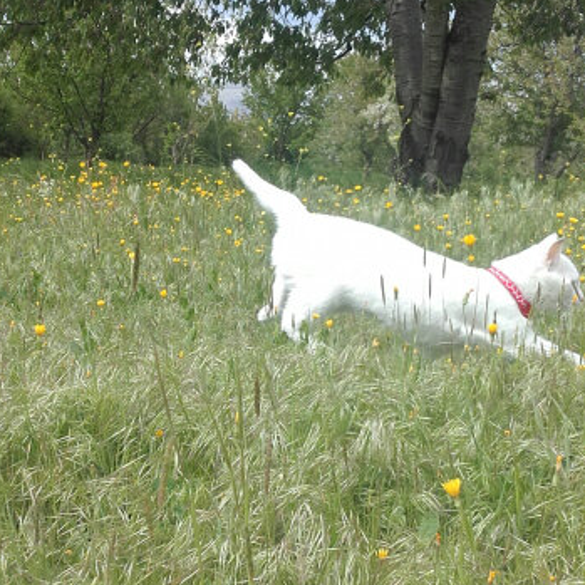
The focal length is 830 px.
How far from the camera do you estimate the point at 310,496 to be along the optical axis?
2711mm

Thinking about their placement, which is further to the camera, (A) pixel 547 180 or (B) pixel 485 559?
(A) pixel 547 180

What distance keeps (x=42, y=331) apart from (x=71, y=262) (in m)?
2.23

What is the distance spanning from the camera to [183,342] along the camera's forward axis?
4081 millimetres

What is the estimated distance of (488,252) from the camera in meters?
6.32

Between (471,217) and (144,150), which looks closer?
(471,217)

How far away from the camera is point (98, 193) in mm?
8517

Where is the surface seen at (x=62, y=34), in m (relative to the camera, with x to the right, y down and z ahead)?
(-3.56, -3.99, 12.78)

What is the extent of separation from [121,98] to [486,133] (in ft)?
110

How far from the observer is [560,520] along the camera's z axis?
2700 millimetres

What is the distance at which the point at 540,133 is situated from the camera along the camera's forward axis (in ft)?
152

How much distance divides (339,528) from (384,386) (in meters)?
1.01

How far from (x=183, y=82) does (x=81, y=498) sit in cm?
1205

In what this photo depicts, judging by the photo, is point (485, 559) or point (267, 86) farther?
point (267, 86)

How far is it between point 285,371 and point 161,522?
1158mm

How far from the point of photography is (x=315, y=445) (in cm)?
304

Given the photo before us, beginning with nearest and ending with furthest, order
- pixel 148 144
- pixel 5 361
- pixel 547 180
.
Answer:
pixel 5 361 < pixel 547 180 < pixel 148 144

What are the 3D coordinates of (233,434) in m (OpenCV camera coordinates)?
(-0.22, 0.53, 3.07)

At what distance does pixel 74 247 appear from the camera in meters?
6.05

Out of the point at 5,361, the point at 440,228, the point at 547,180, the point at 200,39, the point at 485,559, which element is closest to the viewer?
the point at 485,559

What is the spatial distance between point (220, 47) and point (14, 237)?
9.79m

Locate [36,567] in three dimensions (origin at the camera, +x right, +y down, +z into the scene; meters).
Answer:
(-0.73, 0.78, 2.28)

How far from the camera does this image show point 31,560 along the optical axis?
231cm
